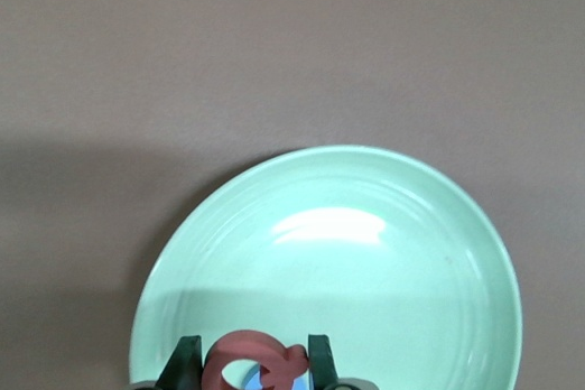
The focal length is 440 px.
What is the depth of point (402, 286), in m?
0.233
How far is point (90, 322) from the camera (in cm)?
20.9
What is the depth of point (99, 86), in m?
0.206
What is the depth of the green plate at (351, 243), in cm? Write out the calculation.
Actual size ≈ 18.3 cm
Edges: (163, 252), (519, 302)
Apparent size = √((519 - 163)² + (302 - 252)²) = 359 px
Depth = focal length × actual size / apparent size = 440 × 18.3 / 359 = 22.4 cm
